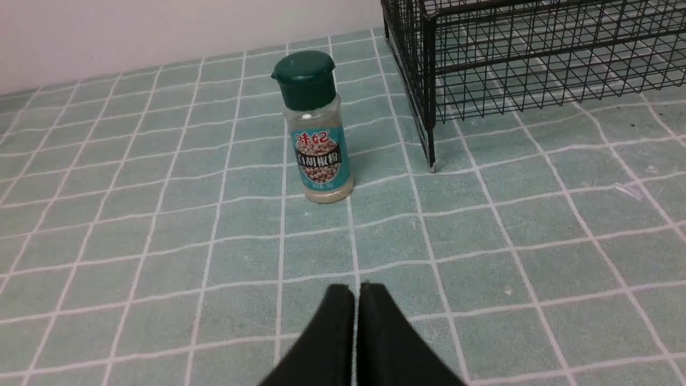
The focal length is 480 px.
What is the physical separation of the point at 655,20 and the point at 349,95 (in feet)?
1.08

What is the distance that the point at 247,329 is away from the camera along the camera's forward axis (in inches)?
10.77

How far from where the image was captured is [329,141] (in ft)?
1.03

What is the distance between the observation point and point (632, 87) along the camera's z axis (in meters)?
0.41

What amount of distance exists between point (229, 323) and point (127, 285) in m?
0.08

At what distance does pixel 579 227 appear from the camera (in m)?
0.30

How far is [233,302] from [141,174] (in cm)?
17.0

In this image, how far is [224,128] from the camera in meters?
0.44

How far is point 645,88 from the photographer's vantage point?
406 mm

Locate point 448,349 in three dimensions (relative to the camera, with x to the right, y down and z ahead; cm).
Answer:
(5.3, 7.8, 25.0)

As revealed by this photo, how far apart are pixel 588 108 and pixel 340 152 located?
21.8cm

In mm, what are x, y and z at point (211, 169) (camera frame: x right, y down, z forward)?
(-109, -24, 393)

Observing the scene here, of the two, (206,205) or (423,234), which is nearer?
(423,234)

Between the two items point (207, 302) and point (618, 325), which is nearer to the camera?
point (618, 325)

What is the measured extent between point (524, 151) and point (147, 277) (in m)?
0.28

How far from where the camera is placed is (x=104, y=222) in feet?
1.18

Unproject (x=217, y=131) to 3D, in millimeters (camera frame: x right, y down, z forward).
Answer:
(-114, -60, 434)

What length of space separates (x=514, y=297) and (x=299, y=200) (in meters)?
0.16

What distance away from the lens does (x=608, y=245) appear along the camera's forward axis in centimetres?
28.9

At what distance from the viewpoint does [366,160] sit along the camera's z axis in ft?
1.24

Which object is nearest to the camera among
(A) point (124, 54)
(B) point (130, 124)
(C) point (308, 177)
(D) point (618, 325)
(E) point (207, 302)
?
(D) point (618, 325)

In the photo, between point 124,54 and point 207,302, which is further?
point 124,54

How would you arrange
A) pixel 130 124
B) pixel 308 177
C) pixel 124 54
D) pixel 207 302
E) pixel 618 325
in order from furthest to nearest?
pixel 124 54 → pixel 130 124 → pixel 308 177 → pixel 207 302 → pixel 618 325
